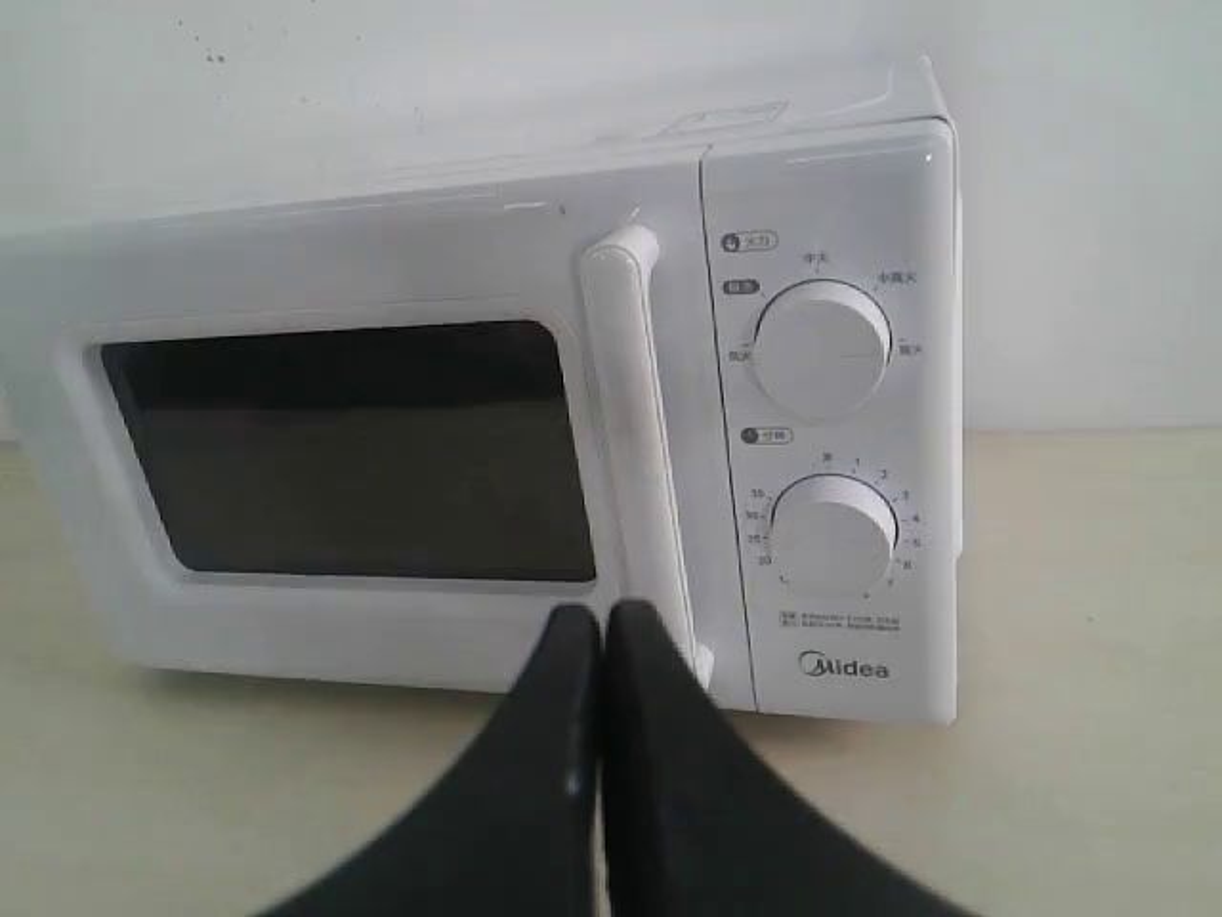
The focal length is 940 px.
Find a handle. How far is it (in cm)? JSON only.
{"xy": [617, 266], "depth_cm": 30.3}
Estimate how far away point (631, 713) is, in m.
0.090
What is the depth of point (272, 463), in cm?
43.0
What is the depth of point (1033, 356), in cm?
62.8
